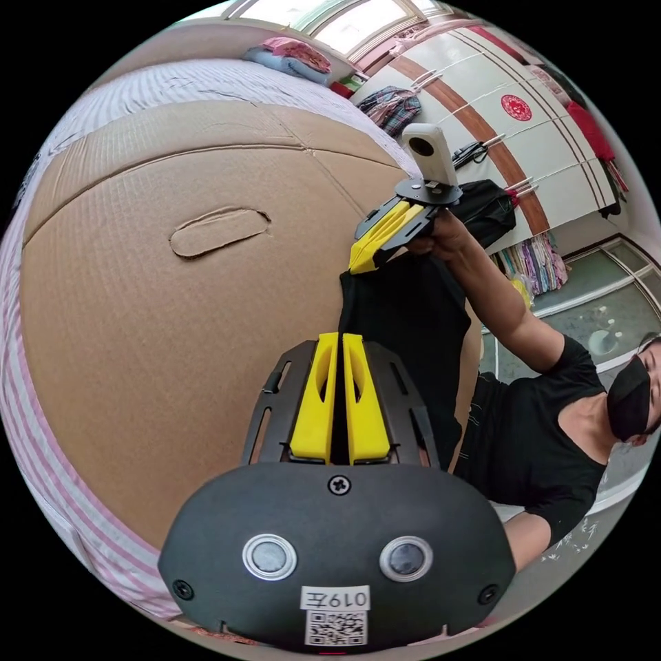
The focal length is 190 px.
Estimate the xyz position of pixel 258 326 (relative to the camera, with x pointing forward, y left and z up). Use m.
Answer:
(0.235, 0.094, 0.013)

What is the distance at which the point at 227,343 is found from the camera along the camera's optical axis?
0.681ft

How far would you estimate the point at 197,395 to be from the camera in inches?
6.87

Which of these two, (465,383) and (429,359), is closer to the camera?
(429,359)

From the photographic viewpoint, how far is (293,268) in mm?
286

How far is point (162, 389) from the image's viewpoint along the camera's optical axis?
0.506 ft

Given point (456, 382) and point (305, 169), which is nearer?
point (305, 169)

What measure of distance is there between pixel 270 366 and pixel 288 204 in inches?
11.76

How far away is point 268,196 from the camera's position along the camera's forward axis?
28.9 centimetres

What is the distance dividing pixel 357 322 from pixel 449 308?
440 mm

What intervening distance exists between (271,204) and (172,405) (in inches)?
13.55

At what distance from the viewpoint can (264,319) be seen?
0.241 m

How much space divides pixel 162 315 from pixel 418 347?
0.460 metres

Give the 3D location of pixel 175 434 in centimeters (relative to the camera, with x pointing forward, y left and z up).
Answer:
(15.0, 16.7, -10.3)

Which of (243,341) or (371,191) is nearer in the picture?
(243,341)

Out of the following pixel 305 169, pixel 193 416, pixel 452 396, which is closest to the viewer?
pixel 193 416

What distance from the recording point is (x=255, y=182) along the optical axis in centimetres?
27.9

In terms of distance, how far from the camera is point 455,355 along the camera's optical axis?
0.546 metres

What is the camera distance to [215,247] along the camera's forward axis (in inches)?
8.63

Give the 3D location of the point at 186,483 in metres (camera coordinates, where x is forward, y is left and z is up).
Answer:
(0.137, 0.160, -0.159)

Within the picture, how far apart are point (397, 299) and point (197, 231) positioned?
385 millimetres

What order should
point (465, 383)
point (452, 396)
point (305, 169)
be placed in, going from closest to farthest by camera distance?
point (305, 169)
point (452, 396)
point (465, 383)

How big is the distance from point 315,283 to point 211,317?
6.53 inches
